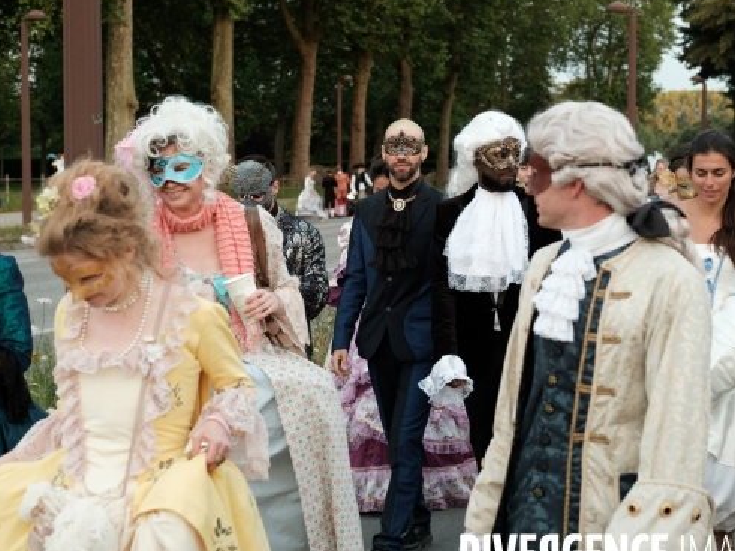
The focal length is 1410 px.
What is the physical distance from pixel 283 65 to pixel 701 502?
52.5 m

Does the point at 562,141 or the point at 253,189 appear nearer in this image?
the point at 562,141

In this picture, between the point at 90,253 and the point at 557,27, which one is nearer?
the point at 90,253

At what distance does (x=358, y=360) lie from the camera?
8.37m

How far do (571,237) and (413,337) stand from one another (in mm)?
2998

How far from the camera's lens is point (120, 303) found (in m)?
3.98

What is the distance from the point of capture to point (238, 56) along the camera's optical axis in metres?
54.2

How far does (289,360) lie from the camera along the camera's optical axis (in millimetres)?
5691

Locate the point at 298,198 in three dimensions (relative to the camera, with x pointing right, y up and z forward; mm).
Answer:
(-2132, 2388, 43787)

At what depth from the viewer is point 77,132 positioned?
603cm

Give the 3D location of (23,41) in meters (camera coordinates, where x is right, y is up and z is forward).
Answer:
(-7.31, 4.97, 30.16)

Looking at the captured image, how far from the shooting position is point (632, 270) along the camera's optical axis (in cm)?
343

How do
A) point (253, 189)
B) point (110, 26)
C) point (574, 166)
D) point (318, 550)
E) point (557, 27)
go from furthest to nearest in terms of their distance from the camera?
point (557, 27) → point (110, 26) → point (253, 189) → point (318, 550) → point (574, 166)

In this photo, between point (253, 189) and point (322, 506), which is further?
point (253, 189)

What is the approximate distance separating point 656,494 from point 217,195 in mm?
3022

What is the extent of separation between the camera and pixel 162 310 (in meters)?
3.99

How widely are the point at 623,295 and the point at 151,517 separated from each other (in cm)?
133

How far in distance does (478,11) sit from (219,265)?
50.6 m

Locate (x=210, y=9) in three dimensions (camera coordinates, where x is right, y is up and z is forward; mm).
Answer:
(-4581, 7747, 41296)

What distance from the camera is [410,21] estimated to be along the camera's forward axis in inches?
1815

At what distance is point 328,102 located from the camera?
68776mm

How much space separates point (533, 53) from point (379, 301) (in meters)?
66.0

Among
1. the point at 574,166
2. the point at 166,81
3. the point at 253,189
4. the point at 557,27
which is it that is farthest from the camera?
the point at 557,27
